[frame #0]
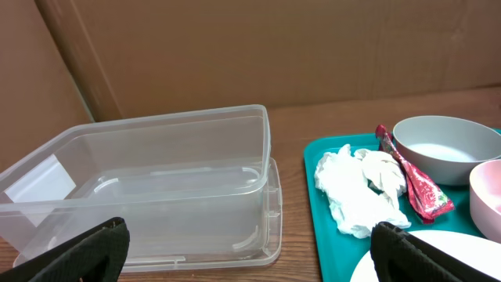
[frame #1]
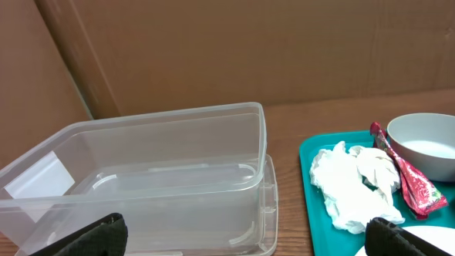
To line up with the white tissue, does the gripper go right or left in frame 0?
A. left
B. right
B
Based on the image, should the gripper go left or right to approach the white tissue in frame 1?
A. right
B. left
A
